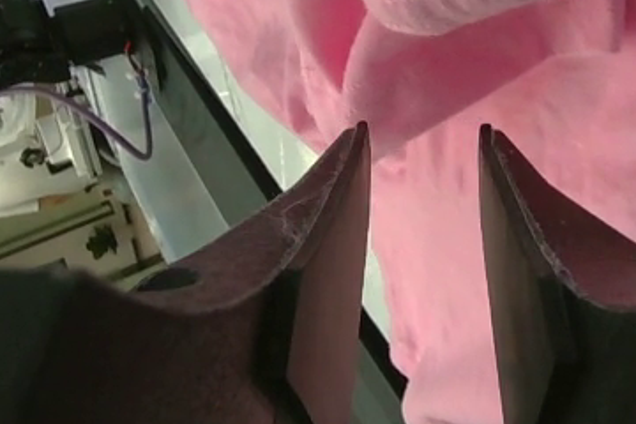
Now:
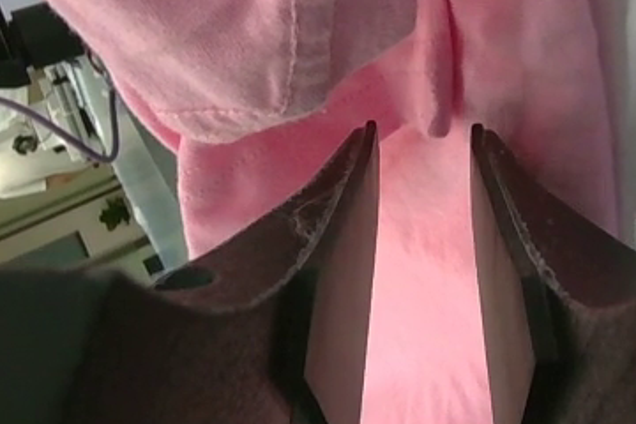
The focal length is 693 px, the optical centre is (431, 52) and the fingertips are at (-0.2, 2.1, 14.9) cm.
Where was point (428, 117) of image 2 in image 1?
[601, 34]
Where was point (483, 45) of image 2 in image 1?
out of view
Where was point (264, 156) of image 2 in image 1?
[426, 73]
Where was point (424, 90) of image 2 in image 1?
[600, 7]
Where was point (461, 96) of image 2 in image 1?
out of view
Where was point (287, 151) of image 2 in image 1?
[445, 70]
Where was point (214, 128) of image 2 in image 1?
[436, 14]
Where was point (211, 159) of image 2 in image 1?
[378, 74]
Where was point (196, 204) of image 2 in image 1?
[361, 117]
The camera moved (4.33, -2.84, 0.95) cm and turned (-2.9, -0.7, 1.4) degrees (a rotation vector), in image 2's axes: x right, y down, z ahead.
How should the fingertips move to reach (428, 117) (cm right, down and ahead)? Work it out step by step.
Same point in image 1: (601, 34)
Lens distortion: small
Corrected for the turn = (601, 34) rotated by (2.9, 0.7, -1.4) degrees = (610, -6)
Shift in x = 610 - 428 = 182 px
Pixels from centre = 610 - 431 = 179 px
Depth = (focal length · move right - pixels from centre · move ahead) / shift = (693 · 4.33 - 179 · 0.95) / 182 = (3000.69 - 170.05) / 182 = 2830.64 / 182 = 15.6 cm
Right of the camera = (x - centre x) · depth / focal length = (428 - 431) · 15.6 / 693 = -0.1 cm
Down from the camera = (y - centre y) · depth / focal length = (117 - 52) · 15.6 / 693 = 1.5 cm
Offset = (right, down, depth) - fingertips = (-0.1, 1.5, 15.6) - (-0.2, 2.1, 14.9) = (0.1, -0.6, 0.7) cm
Would closing now pinch that exact spot? maybe
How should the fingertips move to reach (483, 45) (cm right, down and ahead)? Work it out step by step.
Same point in image 1: out of view, so can't triangulate
Estimated depth ≈ 14.4 cm
Right of the camera = (x - centre x) · depth / focal length = (483 - 431) · 14.4 / 693 = 1.1 cm
Down from the camera = (y - centre y) · depth / focal length = (45 - 52) · 14.4 / 693 = -0.1 cm
Offset = (right, down, depth) - fingertips = (1.1, -0.1, 14.4) - (-0.2, 2.1, 14.9) = (1.3, -2.2, -0.5) cm
Would closing now pinch that exact spot? no
